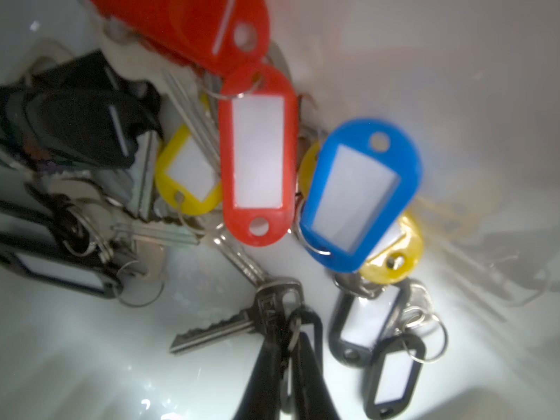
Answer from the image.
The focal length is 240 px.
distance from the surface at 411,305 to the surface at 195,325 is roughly 3 inches
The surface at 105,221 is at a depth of 3 inches.
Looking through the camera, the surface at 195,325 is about 4 inches away.
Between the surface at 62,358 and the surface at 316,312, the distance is 4 inches.
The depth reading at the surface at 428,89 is 3 inches.
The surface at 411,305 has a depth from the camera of 3 inches.
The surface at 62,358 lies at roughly 4 inches from the camera.
